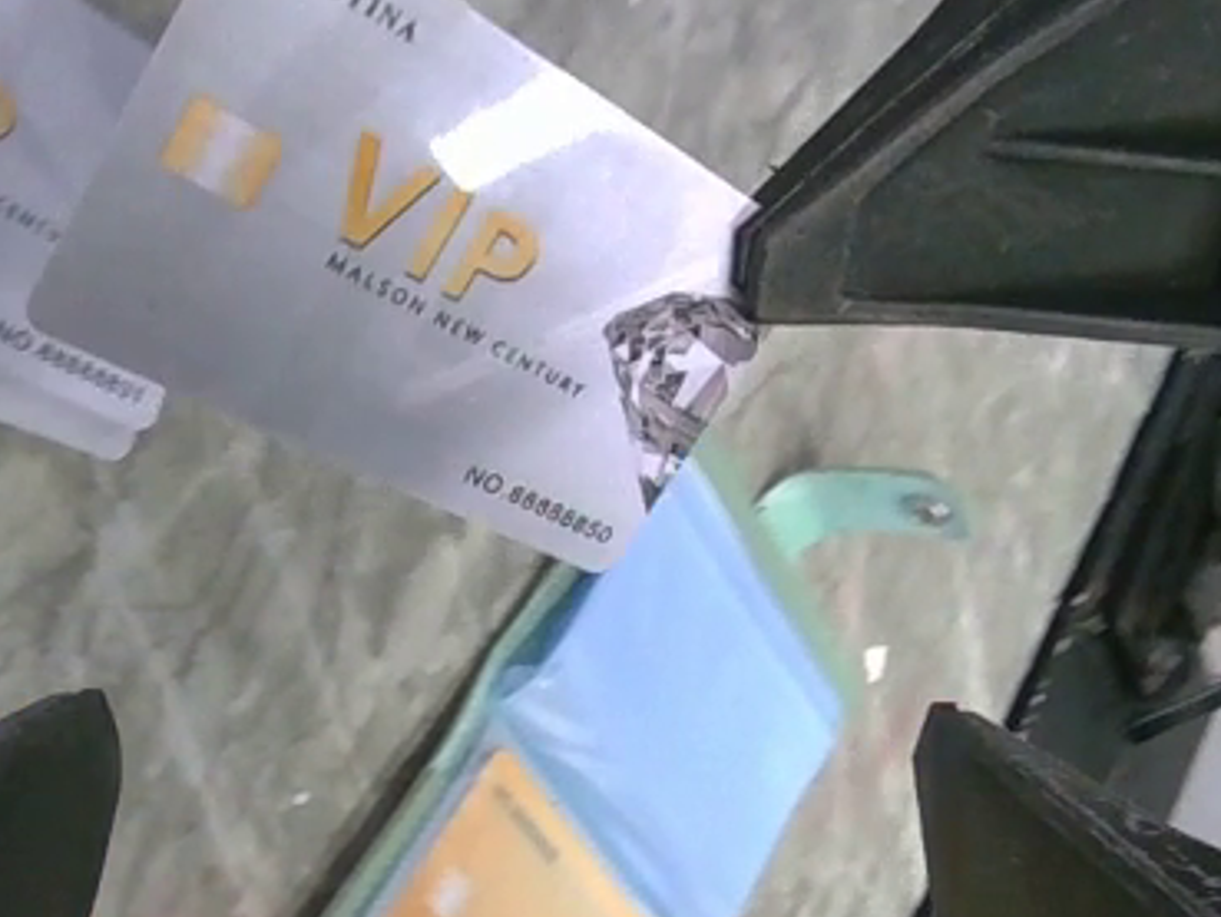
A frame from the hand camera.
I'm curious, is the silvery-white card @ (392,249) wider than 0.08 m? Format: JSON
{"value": false}
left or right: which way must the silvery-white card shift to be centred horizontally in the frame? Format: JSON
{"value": "right"}
